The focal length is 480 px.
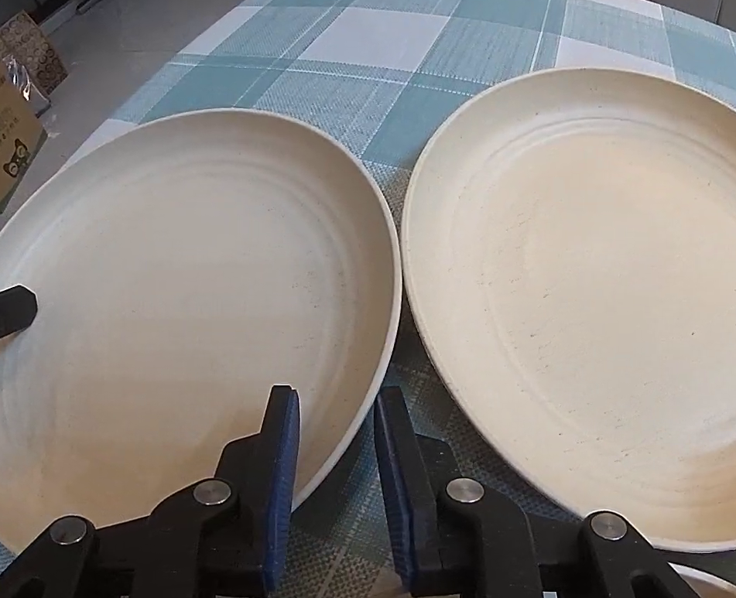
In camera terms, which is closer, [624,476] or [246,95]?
[624,476]

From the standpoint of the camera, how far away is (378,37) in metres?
0.256

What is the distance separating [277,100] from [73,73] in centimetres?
163.2

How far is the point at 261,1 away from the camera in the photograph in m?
0.315

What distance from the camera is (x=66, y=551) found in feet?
0.185

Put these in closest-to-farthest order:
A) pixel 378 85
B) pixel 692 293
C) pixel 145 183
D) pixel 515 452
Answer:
pixel 515 452 < pixel 692 293 < pixel 145 183 < pixel 378 85

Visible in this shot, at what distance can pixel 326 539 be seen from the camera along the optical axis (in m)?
0.123

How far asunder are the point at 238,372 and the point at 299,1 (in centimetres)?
29.0

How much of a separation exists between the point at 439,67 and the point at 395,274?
0.498ft

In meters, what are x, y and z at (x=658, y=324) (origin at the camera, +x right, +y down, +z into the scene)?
(0.101, 0.009, 0.142)

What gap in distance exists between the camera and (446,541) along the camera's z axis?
72 mm

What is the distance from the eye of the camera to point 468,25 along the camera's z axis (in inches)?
10.00

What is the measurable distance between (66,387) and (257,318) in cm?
8.4

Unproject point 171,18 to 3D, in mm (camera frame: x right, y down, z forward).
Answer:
(-704, -1027, 1403)

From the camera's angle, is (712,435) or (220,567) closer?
(220,567)

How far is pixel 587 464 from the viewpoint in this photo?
11.9cm

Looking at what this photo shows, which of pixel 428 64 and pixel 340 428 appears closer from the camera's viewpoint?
pixel 340 428

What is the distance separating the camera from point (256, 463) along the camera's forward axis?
8.7 cm

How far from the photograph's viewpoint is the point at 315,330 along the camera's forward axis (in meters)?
0.156

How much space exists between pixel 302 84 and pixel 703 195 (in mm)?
207

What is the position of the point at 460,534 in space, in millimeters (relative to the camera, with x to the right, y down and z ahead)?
(16, 40, 73)

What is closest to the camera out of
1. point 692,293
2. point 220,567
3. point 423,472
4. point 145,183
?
point 220,567

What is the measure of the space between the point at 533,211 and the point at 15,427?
0.221m
